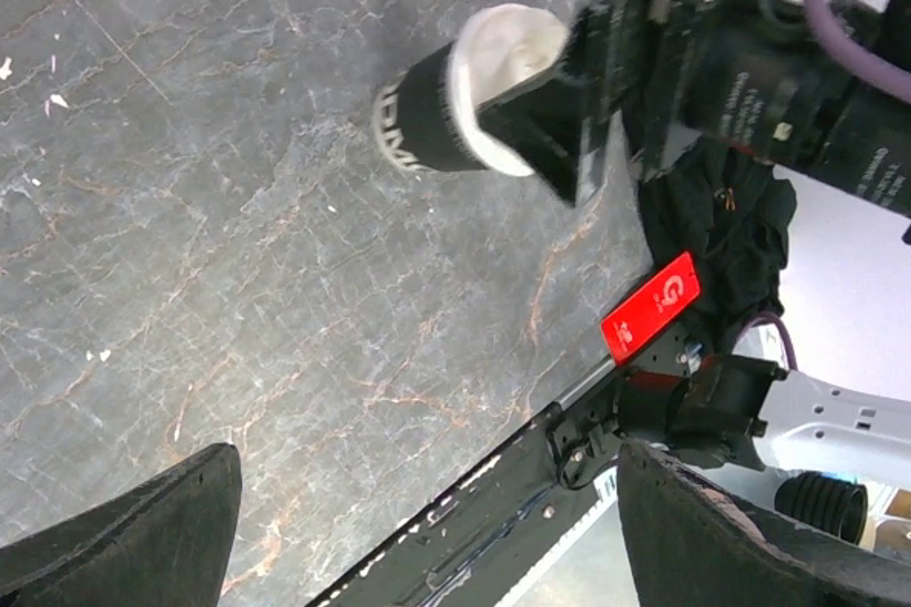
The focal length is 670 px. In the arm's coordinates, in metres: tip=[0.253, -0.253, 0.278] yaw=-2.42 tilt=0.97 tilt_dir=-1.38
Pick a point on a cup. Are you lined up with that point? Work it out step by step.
Cup: at (511, 39)
Spot straight below the gripper: (138, 370)
Gap right in the image ≈ 0.161 m
Gap up in the image ≈ 0.174 m
Image right, in the arm's axes = (cos(yaw), sin(yaw)) = (cos(-2.42), sin(-2.42)) = (-0.751, -0.661)
Image up, in the arm's axes = (-sin(yaw), cos(yaw)) = (0.661, -0.751)
Move = gap right * image right + gap up * image up = 0.161 * (-0.751, -0.661) + 0.174 * (0.661, -0.751) = (-0.006, -0.237) m
Target = tip + move = (0.253, -0.253) + (-0.006, -0.237) = (0.247, -0.490) m
Length of the move = sqrt((-0.006)^2 + (-0.237)^2) = 0.237 m
Lined up (within 0.02 m)? 0.237 >= 0.02, so no
